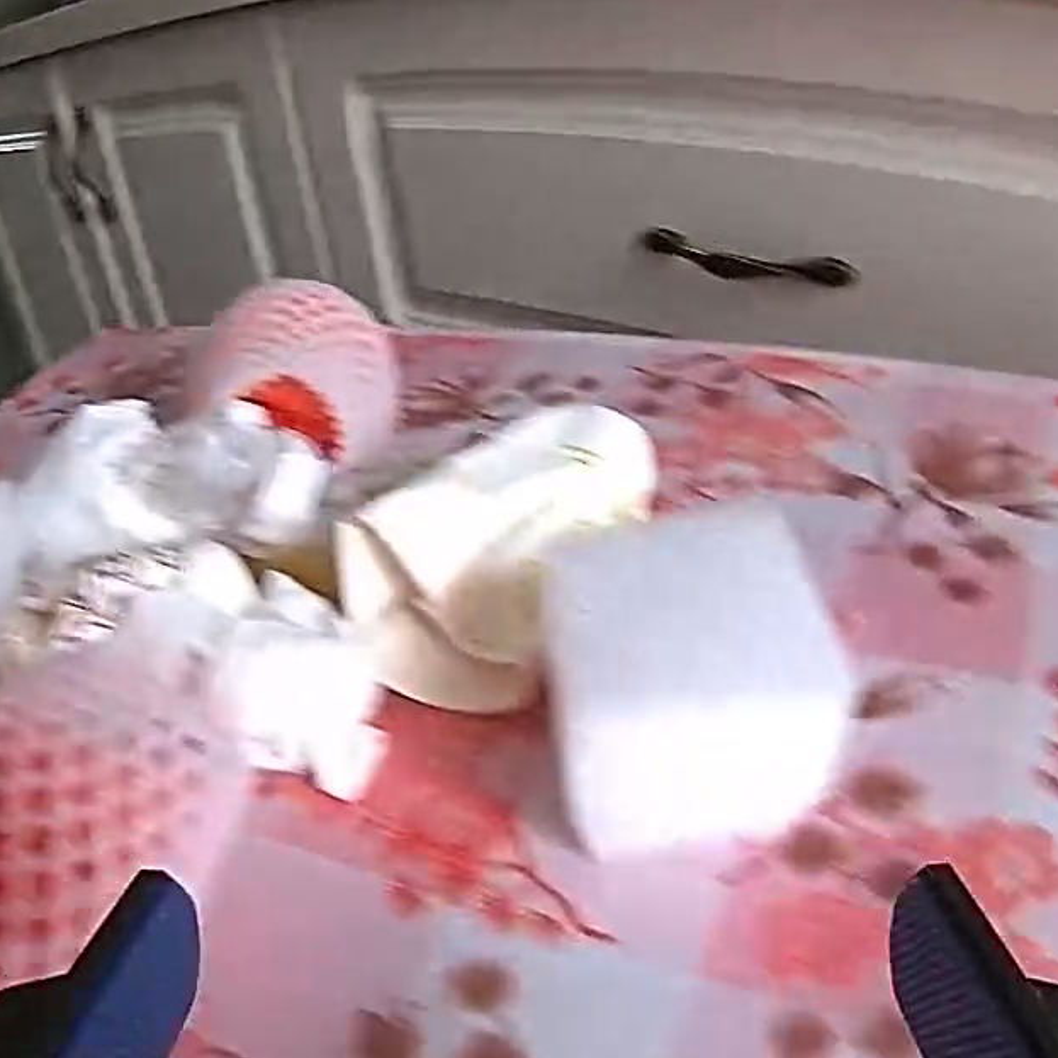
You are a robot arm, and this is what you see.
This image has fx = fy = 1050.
will need to grip the white foam block at (702, 680), how wide is it
A: 0.04 metres B: 0.06 metres C: 0.09 metres D: 0.13 metres

B

